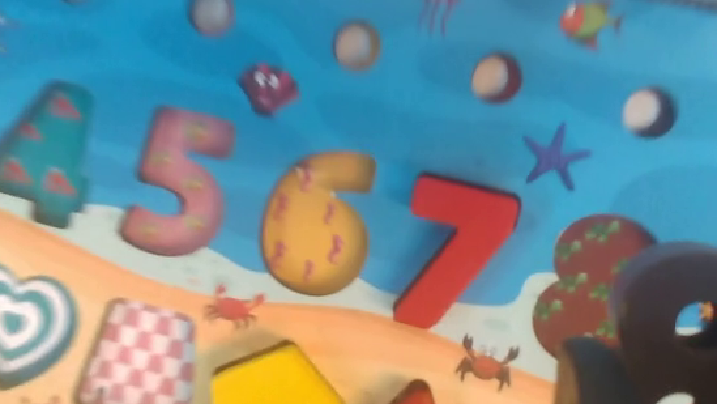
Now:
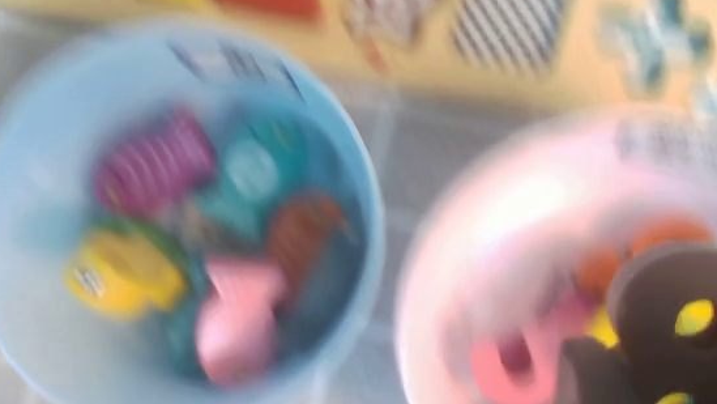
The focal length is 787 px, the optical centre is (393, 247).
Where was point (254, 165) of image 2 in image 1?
out of view
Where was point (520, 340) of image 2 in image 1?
out of view
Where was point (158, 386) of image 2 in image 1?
out of view
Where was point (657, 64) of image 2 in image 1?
out of view
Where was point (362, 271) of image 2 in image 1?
out of view
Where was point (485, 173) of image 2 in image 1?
out of view
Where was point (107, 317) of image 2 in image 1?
out of view
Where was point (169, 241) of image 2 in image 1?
out of view
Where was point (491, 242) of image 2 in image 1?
out of view
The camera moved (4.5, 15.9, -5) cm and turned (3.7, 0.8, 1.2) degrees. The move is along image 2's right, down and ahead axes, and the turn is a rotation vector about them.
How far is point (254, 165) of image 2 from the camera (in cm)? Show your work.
Same point in image 1: out of view, so can't triangulate
Depth by eye ~ 24.6 cm
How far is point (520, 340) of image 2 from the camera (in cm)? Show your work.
Same point in image 1: out of view, so can't triangulate
Depth by eye ~ 23.6 cm
